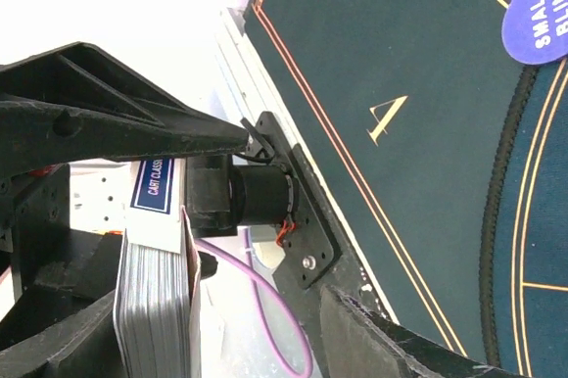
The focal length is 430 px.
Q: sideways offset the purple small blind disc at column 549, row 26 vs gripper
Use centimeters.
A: right: 16.3
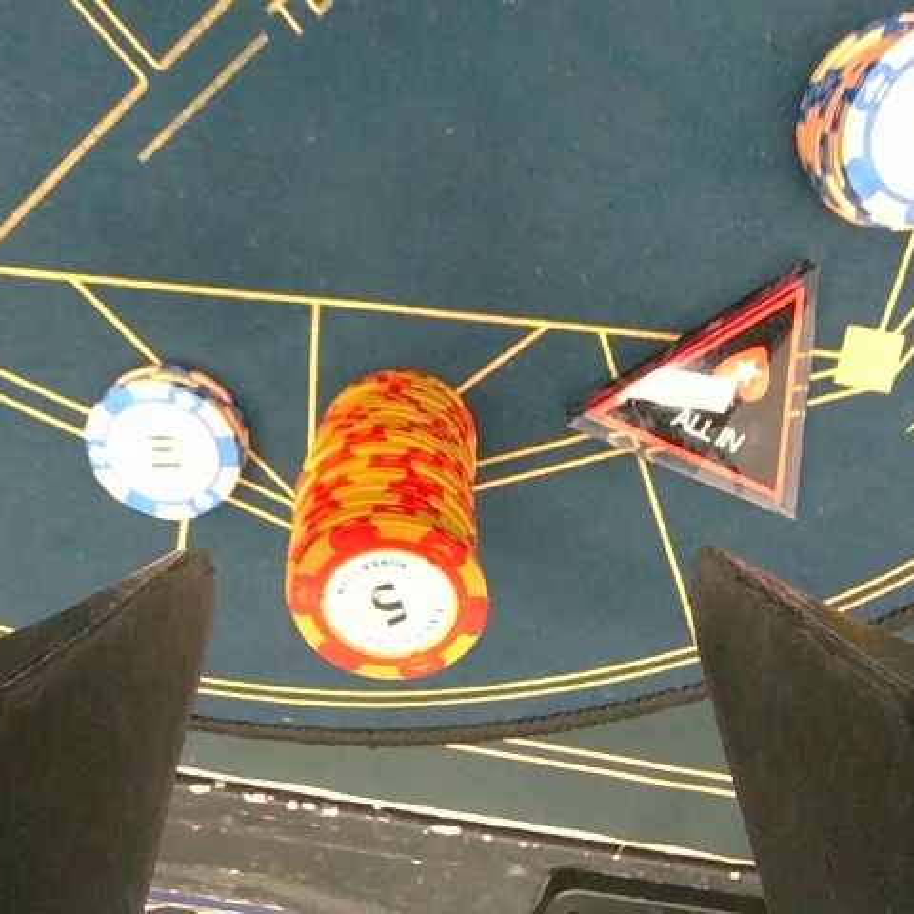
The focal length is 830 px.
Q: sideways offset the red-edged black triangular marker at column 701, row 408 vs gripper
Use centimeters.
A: right: 6.5
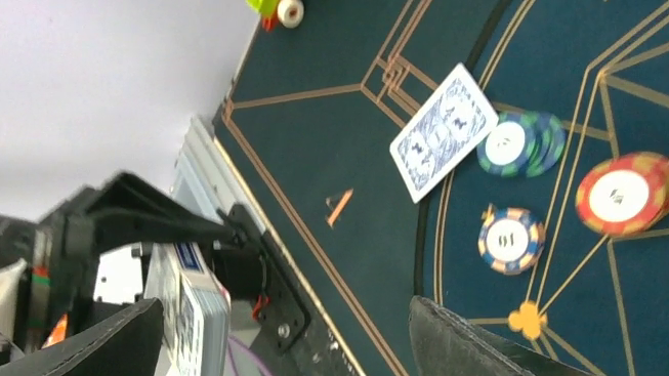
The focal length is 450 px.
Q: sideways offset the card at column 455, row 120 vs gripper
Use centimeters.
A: right: 12.8
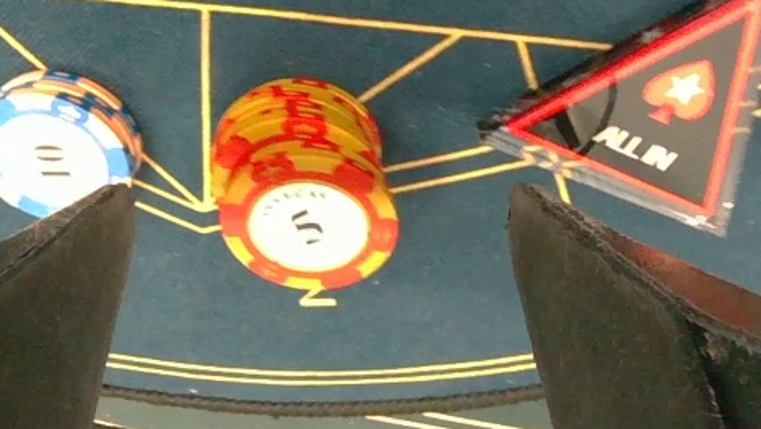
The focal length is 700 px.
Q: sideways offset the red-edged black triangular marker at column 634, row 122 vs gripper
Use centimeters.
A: right: 7.4
